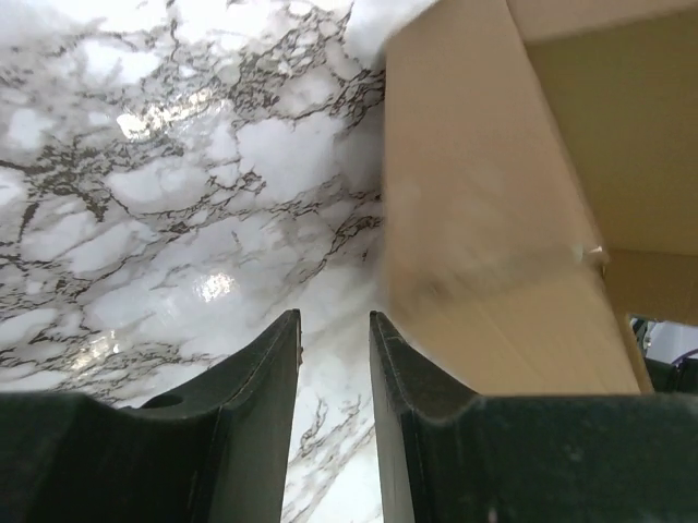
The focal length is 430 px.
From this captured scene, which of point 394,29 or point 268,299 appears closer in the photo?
point 268,299

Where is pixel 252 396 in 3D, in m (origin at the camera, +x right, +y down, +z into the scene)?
(-0.018, 0.024, 0.079)

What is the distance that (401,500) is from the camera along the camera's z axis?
69mm

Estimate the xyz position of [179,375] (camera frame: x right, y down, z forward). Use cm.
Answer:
(-8.1, 5.1, 20.0)

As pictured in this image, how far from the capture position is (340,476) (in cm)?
28.0

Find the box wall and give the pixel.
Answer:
[481, 218]

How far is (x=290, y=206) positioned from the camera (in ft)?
0.73

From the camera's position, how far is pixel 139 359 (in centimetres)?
18.7

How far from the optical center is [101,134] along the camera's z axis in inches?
6.48

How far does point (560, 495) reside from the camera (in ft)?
0.10

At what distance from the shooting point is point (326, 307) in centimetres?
25.0

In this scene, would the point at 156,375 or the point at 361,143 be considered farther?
the point at 361,143

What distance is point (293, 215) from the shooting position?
0.741ft

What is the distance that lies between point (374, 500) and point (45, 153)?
0.29 m

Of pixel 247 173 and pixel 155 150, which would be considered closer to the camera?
pixel 155 150

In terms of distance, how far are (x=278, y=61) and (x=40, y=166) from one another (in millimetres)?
113

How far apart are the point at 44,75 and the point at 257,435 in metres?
0.15

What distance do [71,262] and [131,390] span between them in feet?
0.20
